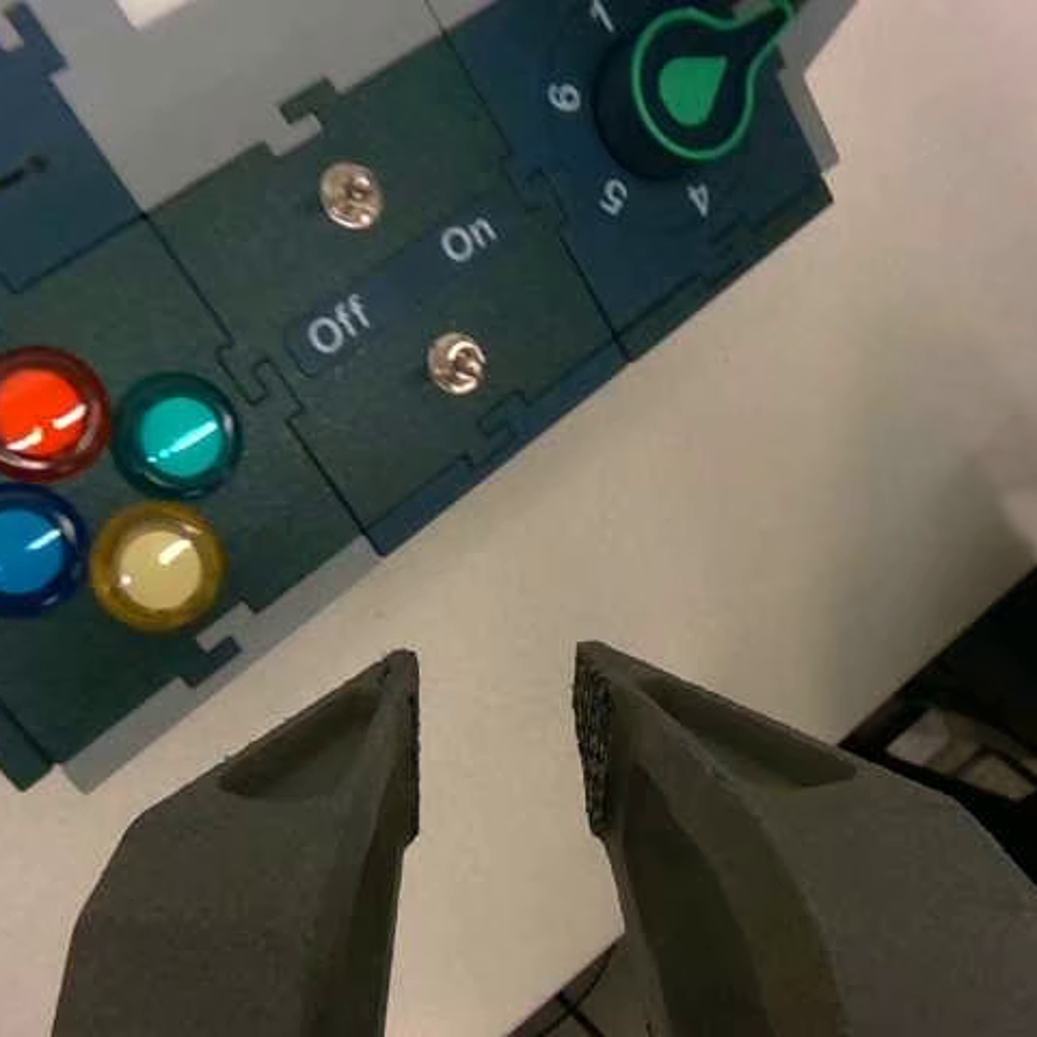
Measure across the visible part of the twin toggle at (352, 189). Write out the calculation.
Physical size ≈ 1.8 cm
Endpoints: (352, 160), (352, 230)
Size in pixels = 230 − 160 = 70 px
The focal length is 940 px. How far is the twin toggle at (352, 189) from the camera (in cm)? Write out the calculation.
Distance = focal length × physical size ÷ size in pixels = 940 × 1.8 ÷ 70 = 24.2 cm
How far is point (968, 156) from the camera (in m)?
0.449
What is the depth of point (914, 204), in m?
0.438
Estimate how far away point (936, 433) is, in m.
0.459
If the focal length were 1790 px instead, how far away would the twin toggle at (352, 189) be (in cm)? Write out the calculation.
Distance = focal length × physical size ÷ size in pixels = 1790 × 1.8 ÷ 70 = 46.0 cm
